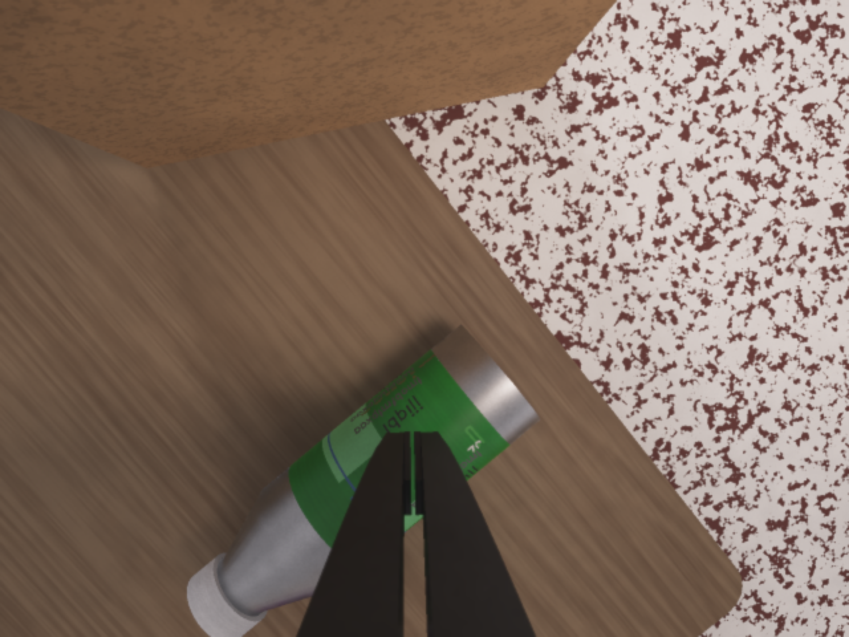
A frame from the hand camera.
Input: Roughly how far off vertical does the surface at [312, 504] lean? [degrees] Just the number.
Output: 61
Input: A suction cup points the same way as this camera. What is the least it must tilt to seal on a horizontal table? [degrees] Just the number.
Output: 6
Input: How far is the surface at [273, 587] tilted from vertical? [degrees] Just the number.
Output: 67
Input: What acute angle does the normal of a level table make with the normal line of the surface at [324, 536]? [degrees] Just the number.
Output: 2
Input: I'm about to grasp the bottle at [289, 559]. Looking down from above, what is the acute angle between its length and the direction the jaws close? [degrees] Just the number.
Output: 39
